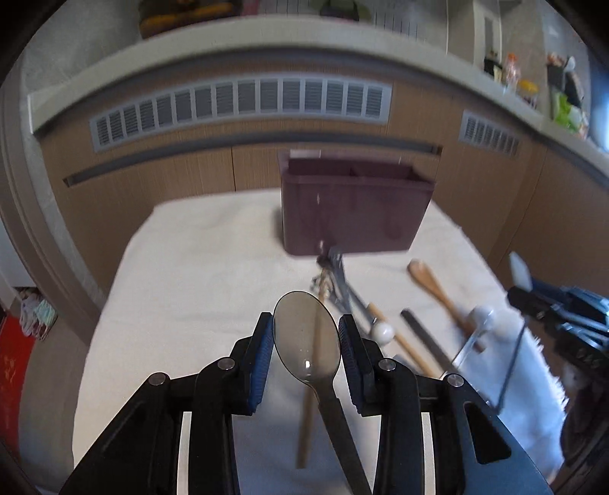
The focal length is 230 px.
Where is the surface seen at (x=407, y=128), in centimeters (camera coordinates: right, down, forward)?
(20.5, -25.8, 38.5)

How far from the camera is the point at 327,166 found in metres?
0.286

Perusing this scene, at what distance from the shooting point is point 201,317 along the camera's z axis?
0.216 meters

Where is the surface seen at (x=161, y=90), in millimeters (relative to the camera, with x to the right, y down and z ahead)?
(-248, -289, 268)

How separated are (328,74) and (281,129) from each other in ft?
0.436

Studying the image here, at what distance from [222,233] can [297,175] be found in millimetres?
135

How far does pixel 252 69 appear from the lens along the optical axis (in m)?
0.285

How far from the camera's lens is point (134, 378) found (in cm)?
15.5

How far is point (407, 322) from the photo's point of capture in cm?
22.0

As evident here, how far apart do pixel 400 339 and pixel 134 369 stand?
26.2 centimetres

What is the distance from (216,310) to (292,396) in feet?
0.381

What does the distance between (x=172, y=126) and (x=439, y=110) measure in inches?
20.58

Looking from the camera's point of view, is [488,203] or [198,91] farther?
[488,203]

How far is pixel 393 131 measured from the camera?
1.274 ft

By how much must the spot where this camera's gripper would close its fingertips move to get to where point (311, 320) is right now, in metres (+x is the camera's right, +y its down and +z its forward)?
(0.004, 0.002, 0.006)

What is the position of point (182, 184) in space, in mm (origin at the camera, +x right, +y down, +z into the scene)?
(-240, -142, 397)

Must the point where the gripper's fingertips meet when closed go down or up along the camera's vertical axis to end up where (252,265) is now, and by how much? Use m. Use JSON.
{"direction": "up", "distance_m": 0.025}

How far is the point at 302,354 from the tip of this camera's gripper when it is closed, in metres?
0.021

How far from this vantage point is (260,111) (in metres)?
0.338

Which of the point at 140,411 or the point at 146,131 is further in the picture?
the point at 146,131

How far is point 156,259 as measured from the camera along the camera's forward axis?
0.275 meters

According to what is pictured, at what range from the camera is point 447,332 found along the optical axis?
0.209m

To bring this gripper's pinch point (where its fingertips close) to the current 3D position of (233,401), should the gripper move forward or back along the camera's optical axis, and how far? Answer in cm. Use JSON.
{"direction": "back", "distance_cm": 6.9}

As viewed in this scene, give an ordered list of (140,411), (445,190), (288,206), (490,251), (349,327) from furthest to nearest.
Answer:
1. (490,251)
2. (445,190)
3. (288,206)
4. (349,327)
5. (140,411)

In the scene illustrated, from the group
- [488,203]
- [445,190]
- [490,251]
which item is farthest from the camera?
[490,251]

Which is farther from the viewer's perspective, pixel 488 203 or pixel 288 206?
pixel 488 203

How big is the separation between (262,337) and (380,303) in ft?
0.574
